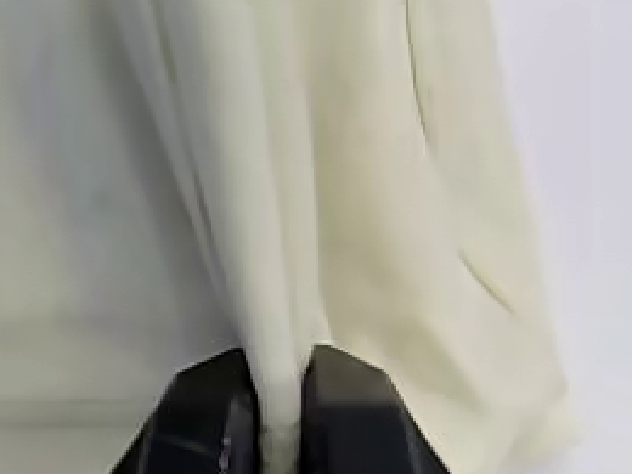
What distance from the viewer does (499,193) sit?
0.15 meters

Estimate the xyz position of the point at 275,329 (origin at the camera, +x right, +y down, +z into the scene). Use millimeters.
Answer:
(-4, 10, 81)

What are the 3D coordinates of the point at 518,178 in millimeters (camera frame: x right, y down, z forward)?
(41, -11, 153)

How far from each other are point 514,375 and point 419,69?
0.06m

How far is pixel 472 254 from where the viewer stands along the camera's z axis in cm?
14.2

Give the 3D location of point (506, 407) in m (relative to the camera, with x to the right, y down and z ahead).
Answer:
(0.035, 0.031, 0.133)

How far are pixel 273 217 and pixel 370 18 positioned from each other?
67 millimetres

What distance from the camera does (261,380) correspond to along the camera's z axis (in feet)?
0.26

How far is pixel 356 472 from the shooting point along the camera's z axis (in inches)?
2.60

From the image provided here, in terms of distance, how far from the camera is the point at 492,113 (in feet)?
0.51

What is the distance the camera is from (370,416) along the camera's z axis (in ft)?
0.23

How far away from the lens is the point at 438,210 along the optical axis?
0.14m

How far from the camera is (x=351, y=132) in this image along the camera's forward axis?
13.4 cm

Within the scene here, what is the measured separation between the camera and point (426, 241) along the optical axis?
0.13 metres
